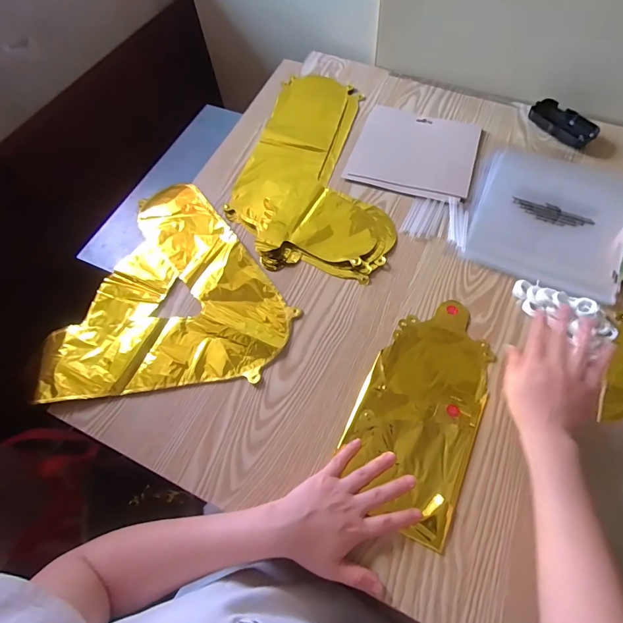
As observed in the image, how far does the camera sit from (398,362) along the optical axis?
506 mm

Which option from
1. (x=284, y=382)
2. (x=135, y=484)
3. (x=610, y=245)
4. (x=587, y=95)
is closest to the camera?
(x=284, y=382)

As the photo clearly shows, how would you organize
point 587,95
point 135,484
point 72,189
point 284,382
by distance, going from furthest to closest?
point 135,484
point 72,189
point 587,95
point 284,382

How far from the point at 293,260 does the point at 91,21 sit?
89.8 centimetres

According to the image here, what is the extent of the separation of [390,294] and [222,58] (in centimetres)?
89.1

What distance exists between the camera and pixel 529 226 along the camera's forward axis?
596 mm

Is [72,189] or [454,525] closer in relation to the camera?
[454,525]

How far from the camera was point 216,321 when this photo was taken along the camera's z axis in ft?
1.806

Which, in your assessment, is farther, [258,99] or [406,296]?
[258,99]

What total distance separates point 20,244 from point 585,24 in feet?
3.791

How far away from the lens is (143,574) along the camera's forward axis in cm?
37.1

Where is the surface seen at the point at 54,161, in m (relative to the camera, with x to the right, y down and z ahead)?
(-0.543, -0.318, 0.834)

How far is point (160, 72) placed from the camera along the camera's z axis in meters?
0.966

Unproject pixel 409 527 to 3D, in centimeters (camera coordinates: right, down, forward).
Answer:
(10.7, 23.6, 43.2)

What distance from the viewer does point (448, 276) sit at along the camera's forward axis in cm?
56.5

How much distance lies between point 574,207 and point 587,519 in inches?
17.97

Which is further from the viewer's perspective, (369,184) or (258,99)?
(258,99)

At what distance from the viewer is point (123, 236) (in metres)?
0.678

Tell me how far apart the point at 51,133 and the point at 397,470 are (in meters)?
0.916

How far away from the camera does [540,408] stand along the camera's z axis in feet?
1.366

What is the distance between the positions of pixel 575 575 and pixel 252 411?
1.156ft

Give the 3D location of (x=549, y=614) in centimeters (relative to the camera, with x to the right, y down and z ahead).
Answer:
(20.2, 25.7, 33.6)

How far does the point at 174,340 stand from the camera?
0.544m
